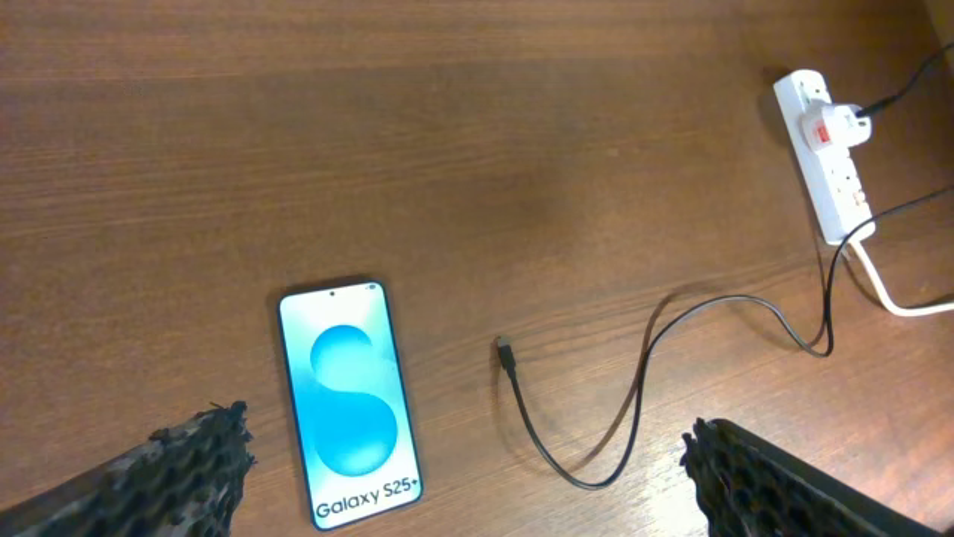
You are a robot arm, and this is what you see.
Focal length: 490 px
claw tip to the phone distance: 26 cm.
